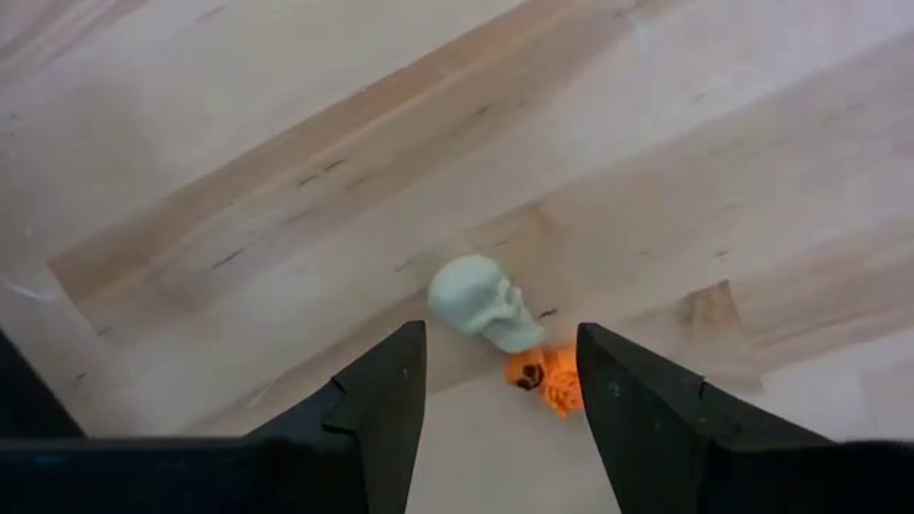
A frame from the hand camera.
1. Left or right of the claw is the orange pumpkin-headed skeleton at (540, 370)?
Aligning the TCP with the orange pumpkin-headed skeleton at (540, 370) requires a shift to the right.
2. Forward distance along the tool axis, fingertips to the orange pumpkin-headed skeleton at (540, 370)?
The orange pumpkin-headed skeleton at (540, 370) lies ahead of the gripper tips, along the gripper axis, by 18 mm.
